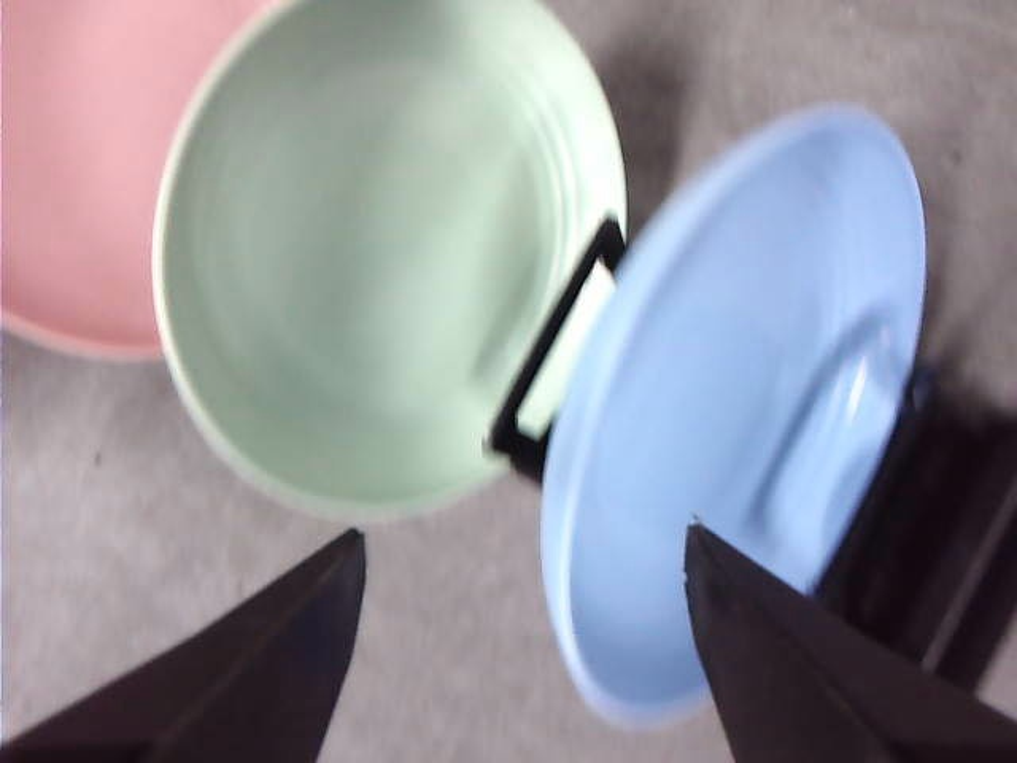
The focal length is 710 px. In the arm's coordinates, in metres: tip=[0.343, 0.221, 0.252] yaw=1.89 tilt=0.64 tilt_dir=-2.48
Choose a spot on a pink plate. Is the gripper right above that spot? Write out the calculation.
Pink plate: at (100, 72)
Where the gripper would land: (601, 549)
Offset right in the picture: about -0.227 m
Offset up in the picture: about 0.208 m
Picture right, in the arm's axes = (cos(yaw), sin(yaw)) = (cos(1.89), sin(1.89)) = (-0.314, 0.949)
Picture up, in the arm's axes = (-sin(yaw), cos(yaw)) = (-0.949, -0.314)
Move = offset right * picture right + offset up * picture up = -0.227 * (-0.314, 0.949) + 0.208 * (-0.949, -0.314) = (-0.126, -0.281) m
New position = tip + move = (0.343, 0.221) + (-0.126, -0.281) = (0.217, -0.060) m
Length of the move = sqrt((-0.126)^2 + (-0.281)^2) = 0.308 m
Lined up (within 0.02 m)? 0.308 >= 0.02, so no
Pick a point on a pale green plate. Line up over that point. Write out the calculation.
Pale green plate: at (393, 174)
Where the gripper would land: (601, 549)
Offset right in the picture: about -0.081 m
Offset up in the picture: about 0.141 m
Picture right, in the arm's axes = (cos(yaw), sin(yaw)) = (cos(1.89), sin(1.89)) = (-0.314, 0.949)
Picture up, in the arm's axes = (-sin(yaw), cos(yaw)) = (-0.949, -0.314)
Move = offset right * picture right + offset up * picture up = -0.081 * (-0.314, 0.949) + 0.141 * (-0.949, -0.314) = (-0.108, -0.121) m
New position = tip + move = (0.343, 0.221) + (-0.108, -0.121) = (0.235, 0.100) m
Length of the move = sqrt((-0.108)^2 + (-0.121)^2) = 0.162 m
Already lined up (within 0.02 m)? 0.162 >= 0.02, so no
